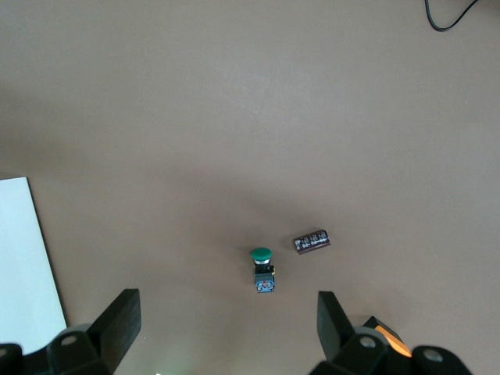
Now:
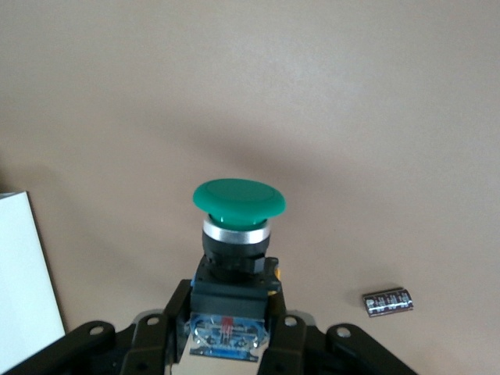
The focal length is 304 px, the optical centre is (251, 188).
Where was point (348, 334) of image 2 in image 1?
on the gripper
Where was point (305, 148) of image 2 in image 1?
[235, 126]
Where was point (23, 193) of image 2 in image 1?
[24, 178]
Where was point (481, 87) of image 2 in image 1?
[352, 73]
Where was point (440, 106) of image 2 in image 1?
[326, 88]
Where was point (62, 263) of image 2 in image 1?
[56, 236]
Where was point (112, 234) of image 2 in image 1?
[95, 207]
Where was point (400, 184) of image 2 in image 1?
[308, 147]
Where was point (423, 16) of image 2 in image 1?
[304, 28]
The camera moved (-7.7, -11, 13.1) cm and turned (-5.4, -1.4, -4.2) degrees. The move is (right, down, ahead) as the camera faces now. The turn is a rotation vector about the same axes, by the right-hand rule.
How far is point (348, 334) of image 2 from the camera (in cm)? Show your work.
Match in image 1: it moves with the camera, so can't triangulate
Depth by eye ≈ 10.6 cm
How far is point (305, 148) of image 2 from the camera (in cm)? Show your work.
Match in image 1: (235, 126)
Lens distortion: small
With the camera's turn undone = (235, 126) rotated by (5.4, 1.4, 4.2) degrees = (248, 95)
Parallax in x = 248 - 305 = -57 px
Pixels from centre = 248 - 251 = -3 px
Depth = (focal length × move right - pixels from centre × move ahead) / parallax = (304 × (-7.7) - (-3) × 13.1) / (-57) = (-2340.8 - (-39.3)) / (-57) = -2301.5 / (-57) = 40.4 cm
